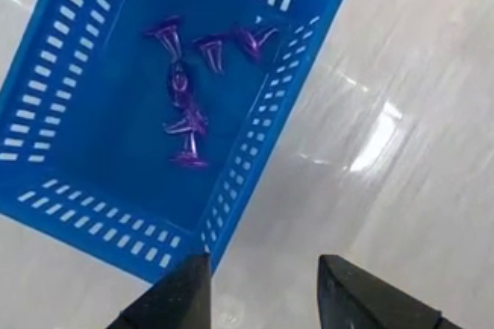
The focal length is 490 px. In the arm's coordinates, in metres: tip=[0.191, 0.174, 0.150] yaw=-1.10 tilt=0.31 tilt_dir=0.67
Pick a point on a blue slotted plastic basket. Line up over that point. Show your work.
Blue slotted plastic basket: pixel (67, 153)
Spot straight below the gripper: (259, 213)
Gap right in the image: about -0.100 m
Gap up in the image: about 0.032 m
Image right, in the arm's axes = (cos(yaw), sin(yaw)) = (cos(-1.10), sin(-1.10)) = (0.454, -0.891)
Image up, in the arm's axes = (-sin(yaw), cos(yaw)) = (0.891, 0.454)
Move = gap right * image right + gap up * image up = -0.100 * (0.454, -0.891) + 0.032 * (0.891, 0.454) = (-0.017, 0.104) m
Target = tip + move = (0.191, 0.174) + (-0.017, 0.104) = (0.174, 0.278) m
Distance to move = sqrt((-0.017)^2 + 0.104^2) = 0.105 m
Lined up to begin with (within 0.02 m)? 0.105 >= 0.02, so no
